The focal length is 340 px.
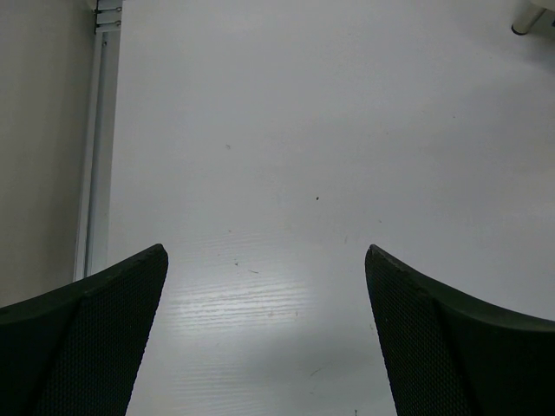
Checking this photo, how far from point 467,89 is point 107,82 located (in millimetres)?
527

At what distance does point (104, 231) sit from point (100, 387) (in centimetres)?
37.6

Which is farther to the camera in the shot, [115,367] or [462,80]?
[462,80]

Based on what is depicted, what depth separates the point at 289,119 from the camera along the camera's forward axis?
465mm

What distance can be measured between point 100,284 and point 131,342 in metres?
0.028

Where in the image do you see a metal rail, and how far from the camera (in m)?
(94,173), 0.461 m

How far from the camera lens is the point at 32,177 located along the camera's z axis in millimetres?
400

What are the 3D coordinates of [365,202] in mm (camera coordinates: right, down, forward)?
(110, -11, 427)

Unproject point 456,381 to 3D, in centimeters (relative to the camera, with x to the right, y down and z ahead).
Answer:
(3.8, 3.6, 7.1)

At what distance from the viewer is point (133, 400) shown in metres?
0.357

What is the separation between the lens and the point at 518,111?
47.1cm

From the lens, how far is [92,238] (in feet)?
1.419

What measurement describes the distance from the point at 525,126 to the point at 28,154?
2.099ft

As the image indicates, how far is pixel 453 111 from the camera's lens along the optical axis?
47.1 centimetres

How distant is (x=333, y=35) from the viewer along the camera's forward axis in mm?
512

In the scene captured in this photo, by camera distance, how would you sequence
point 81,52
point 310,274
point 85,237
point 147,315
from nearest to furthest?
point 147,315
point 310,274
point 85,237
point 81,52

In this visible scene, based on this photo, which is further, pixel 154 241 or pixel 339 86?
pixel 339 86

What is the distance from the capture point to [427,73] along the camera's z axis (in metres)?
0.491
